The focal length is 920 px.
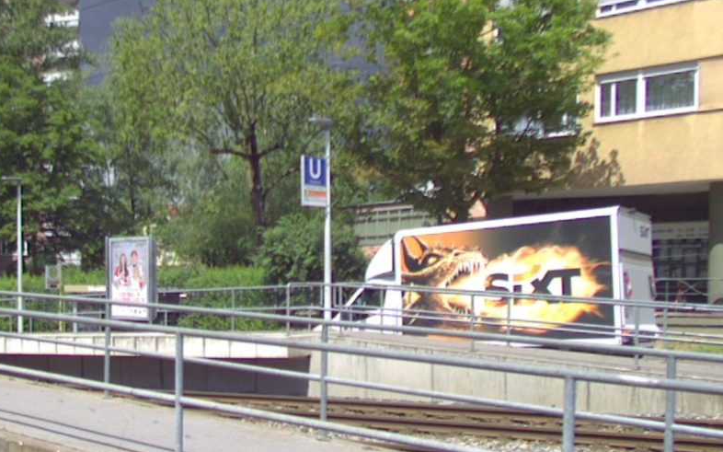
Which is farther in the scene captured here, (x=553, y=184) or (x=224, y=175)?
(x=224, y=175)

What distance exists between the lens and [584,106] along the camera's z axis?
932 inches

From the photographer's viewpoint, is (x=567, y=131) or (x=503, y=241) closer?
(x=503, y=241)

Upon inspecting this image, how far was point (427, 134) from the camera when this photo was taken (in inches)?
993

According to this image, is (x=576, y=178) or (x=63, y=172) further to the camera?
(x=63, y=172)

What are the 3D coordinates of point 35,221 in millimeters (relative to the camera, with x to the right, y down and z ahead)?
(-18268, -404, 49641)

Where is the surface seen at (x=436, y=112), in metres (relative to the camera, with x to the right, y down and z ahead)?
(1.75, -2.73, 24.37)

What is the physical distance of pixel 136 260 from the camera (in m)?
20.6

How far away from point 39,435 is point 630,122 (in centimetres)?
2268

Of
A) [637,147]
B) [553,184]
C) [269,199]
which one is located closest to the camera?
[553,184]

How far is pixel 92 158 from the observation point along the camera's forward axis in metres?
50.6

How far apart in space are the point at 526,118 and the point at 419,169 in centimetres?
342

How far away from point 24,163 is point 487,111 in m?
33.3

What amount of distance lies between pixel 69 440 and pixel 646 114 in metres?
22.7

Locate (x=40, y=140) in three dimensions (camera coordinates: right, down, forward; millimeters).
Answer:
(-17010, -4567, 47222)

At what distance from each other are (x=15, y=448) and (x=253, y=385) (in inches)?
428

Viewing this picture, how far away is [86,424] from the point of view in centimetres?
690

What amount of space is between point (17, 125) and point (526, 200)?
2958 centimetres

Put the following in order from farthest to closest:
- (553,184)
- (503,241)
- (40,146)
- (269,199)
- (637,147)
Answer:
1. (40,146)
2. (269,199)
3. (637,147)
4. (553,184)
5. (503,241)

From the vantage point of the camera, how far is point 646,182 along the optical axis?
26.4 m

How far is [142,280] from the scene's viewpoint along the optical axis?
20464mm

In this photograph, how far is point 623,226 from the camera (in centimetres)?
1762

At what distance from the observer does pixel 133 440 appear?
642cm
